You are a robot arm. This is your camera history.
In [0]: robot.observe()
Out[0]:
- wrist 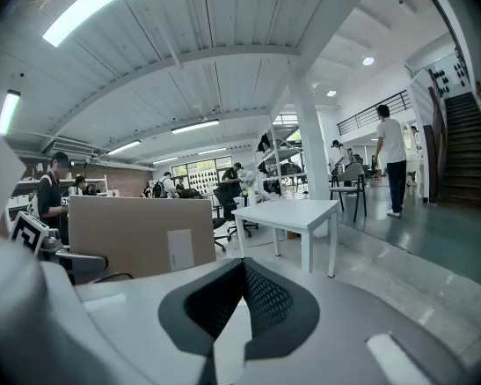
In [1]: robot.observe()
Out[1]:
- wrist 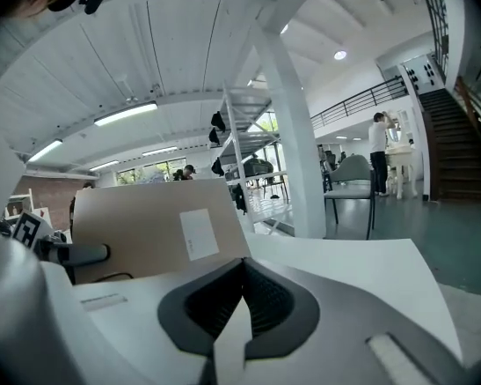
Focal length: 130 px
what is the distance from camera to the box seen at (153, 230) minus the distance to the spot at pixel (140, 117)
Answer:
My estimate is -216.3 cm.
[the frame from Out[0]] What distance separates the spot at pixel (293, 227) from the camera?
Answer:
About 74.0 cm.
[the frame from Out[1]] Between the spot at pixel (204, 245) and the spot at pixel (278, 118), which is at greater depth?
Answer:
The spot at pixel (278, 118) is deeper.
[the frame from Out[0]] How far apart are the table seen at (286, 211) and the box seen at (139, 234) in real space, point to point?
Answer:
It comes to 93.8 cm.
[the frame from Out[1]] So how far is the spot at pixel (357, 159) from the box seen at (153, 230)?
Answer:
168.9 cm or so.
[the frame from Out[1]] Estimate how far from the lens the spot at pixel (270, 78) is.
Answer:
Roughly 107.5 cm.
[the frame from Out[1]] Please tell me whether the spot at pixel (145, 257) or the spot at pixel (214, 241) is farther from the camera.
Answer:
The spot at pixel (214, 241) sits farther back.
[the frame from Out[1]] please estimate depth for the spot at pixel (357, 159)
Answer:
The spot at pixel (357, 159) sits about 109.8 cm away.
